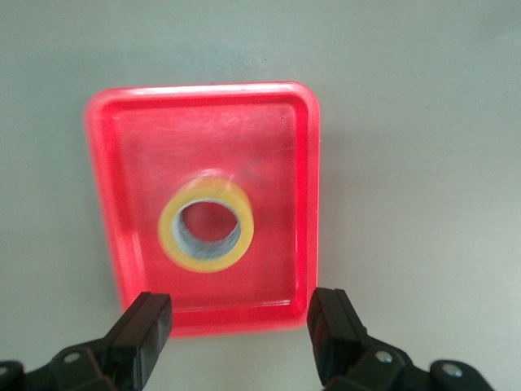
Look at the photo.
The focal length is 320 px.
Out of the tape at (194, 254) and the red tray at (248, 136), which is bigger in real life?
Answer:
The red tray.
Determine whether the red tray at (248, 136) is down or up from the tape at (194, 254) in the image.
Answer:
Up.
